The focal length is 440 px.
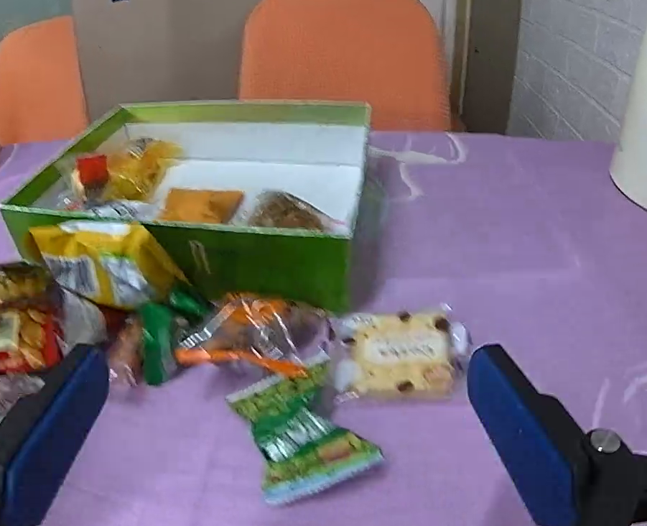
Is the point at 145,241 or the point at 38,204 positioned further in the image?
the point at 38,204

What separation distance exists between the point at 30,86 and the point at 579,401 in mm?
1172

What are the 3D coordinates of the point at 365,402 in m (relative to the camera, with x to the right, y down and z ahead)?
(0.024, 0.079, 0.241)

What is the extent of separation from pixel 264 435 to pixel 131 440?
7.8cm

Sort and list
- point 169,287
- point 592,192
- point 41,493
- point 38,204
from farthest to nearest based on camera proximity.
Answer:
point 592,192 → point 38,204 → point 169,287 → point 41,493

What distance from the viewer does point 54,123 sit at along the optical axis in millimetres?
875

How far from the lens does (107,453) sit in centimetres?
20.9

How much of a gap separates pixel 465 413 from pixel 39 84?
3.571 feet

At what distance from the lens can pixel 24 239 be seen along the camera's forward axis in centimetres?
29.8

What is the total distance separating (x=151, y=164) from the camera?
412 mm

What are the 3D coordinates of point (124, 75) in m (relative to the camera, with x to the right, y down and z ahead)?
(-0.417, -0.393, 0.803)

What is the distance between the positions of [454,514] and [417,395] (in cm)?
7.1

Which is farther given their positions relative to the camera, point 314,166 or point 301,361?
point 314,166

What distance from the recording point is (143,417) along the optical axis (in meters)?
0.230

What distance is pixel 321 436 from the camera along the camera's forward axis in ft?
0.638

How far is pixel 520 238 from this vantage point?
34.8 cm

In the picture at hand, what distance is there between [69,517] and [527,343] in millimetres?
290

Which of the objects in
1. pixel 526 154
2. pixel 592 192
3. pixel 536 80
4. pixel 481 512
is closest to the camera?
pixel 481 512

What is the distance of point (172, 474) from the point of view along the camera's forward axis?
0.668 feet

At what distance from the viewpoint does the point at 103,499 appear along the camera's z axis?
187 millimetres

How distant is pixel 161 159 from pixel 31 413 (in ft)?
1.327

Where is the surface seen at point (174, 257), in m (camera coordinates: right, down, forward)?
(-0.096, -0.003, 0.275)

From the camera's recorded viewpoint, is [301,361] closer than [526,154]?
Yes
